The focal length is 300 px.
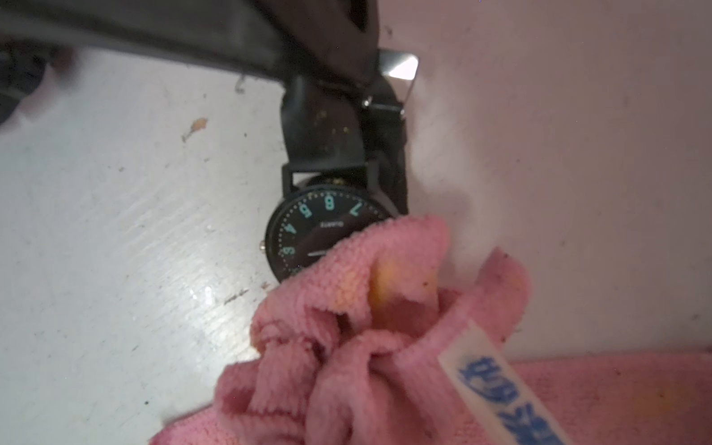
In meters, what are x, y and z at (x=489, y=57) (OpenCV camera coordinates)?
(0.041, -0.047, 0.101)

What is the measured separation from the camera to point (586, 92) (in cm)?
10.3

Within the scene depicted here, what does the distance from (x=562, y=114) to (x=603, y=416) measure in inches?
3.76

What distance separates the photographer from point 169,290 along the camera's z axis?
9.8cm

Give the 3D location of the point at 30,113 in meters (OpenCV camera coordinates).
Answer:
(-0.110, -0.034, 0.092)

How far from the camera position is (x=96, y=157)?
94 mm

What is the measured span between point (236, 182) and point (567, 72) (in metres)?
0.109

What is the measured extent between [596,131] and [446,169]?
1.86 inches

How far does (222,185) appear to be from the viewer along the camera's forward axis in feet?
0.319

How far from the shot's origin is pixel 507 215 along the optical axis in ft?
0.339

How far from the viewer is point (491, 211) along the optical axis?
103 millimetres

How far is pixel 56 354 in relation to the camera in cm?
9.6

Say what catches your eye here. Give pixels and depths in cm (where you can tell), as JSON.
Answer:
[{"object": "black watch strap", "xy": [325, 132]}, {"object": "bunched pink cloth", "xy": [377, 351]}, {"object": "metal buckle", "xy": [398, 68], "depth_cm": 9.9}]

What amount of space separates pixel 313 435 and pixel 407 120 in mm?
86

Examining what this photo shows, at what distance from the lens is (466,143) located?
102 millimetres
